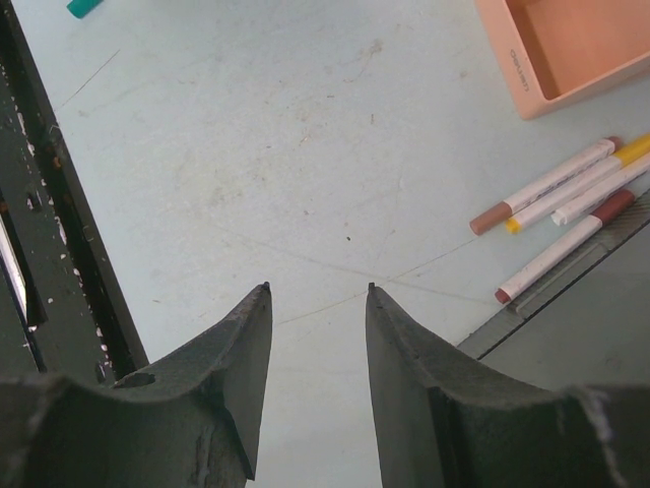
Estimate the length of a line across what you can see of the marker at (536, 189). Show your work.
Actual size ≈ 13.0 cm
Edge pixels: (473, 229), (618, 138)
Size in pixels = √((618 - 473)² + (229 - 138)²) = 171 px
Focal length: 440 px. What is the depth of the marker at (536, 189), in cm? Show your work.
Distance = focal length · actual size / size in pixels = 440 · 13.0 / 171 = 33.5 cm
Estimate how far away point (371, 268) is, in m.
0.343
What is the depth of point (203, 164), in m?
0.355
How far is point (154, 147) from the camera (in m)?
0.359
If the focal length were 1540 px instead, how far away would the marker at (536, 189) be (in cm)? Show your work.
Distance = focal length · actual size / size in pixels = 1540 · 13.0 / 171 = 117.1 cm
